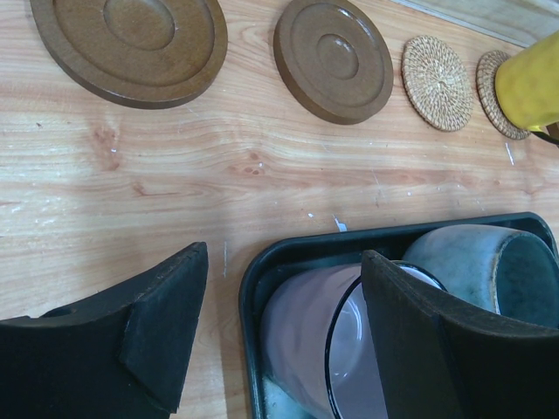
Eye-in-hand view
Prompt: how far away is the spot at pixel <120, 49> from the camera in this shot
Use metres.
Response: I'd estimate 0.198 meters.

Prompt: how far away is the spot at pixel <148, 85> from the camera in this shot
Use metres.
Response: I'd estimate 0.202 meters.

Prompt: how far away is the spot at pixel <450, 61> from the camera in this shot
Use metres.
Response: I'd estimate 0.345 meters.

Prompt: how far away is the spot at pixel <396, 266> from the camera in this shot
Use metres.
Response: I'd estimate 0.121 meters.

